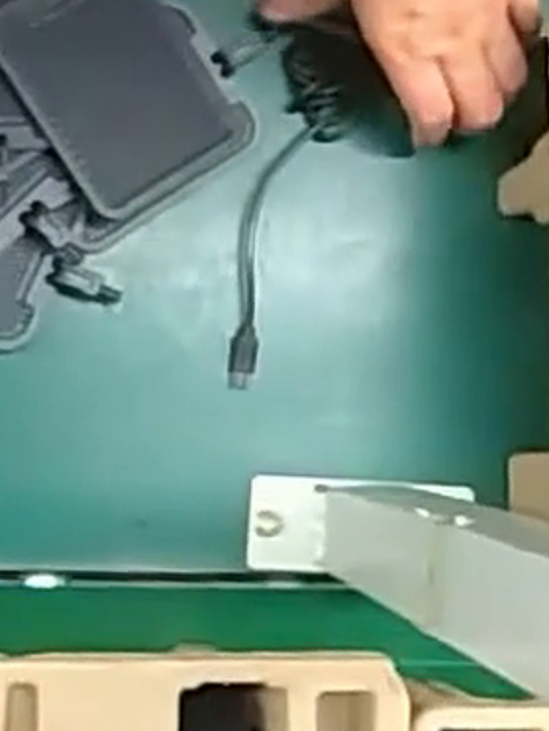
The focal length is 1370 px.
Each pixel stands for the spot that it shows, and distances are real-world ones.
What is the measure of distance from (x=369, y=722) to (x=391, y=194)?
0.23 m

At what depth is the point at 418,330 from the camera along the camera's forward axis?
0.62 metres

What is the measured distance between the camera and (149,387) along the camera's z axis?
598 mm

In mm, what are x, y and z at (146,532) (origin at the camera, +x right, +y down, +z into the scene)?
(-56, 71, 595)

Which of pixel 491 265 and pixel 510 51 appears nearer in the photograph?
pixel 510 51

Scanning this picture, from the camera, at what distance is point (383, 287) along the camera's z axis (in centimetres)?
62.0

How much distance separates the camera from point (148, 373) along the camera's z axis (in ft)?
1.96

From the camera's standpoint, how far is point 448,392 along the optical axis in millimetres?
624

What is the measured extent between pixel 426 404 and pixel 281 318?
0.251ft

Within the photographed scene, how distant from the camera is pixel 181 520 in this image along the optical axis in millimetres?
597

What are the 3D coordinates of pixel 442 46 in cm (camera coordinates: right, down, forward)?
(6.6, -12.6, 53.8)

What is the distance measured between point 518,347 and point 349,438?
88 mm

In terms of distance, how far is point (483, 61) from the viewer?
55.3 centimetres

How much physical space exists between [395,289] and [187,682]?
0.689 feet

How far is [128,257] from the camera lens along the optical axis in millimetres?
595

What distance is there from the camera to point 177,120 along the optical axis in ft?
1.90

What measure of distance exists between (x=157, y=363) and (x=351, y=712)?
6.61 inches

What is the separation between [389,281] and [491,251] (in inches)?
1.93

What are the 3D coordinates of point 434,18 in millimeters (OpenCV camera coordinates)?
(61, -134, 525)
